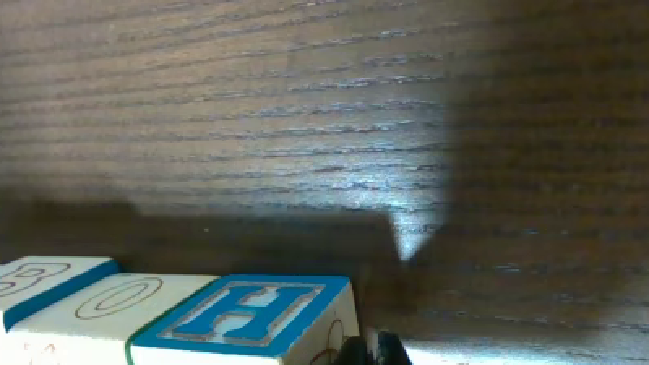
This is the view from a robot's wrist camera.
Determine the distance from the spot at (0,325) to the spot at (65,57). Report lengths in meters. Return JSON. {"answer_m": 0.057}
Determine the distance from the spot at (185,8) to the spot at (195,328). Report lengths in meters. Return JSON. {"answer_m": 0.061}
Determine the distance from the spot at (510,128) to the spot at (148,130). Report lengths in meters. Return JSON. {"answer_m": 0.074}
